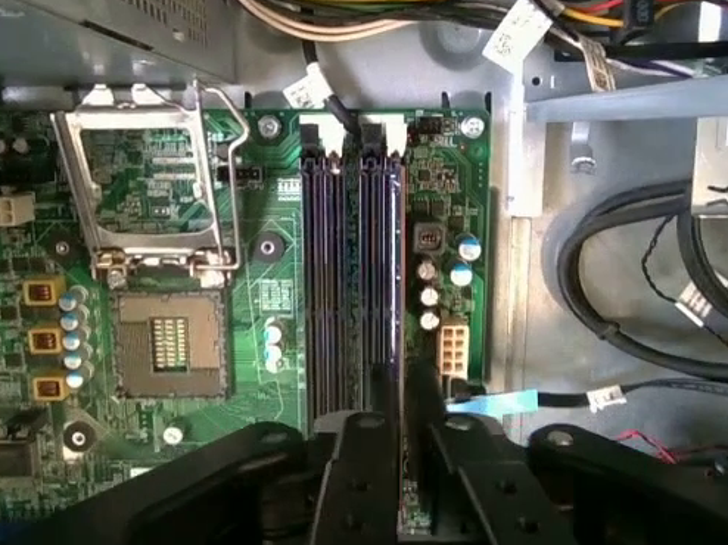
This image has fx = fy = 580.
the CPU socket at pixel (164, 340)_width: 0.04 meters
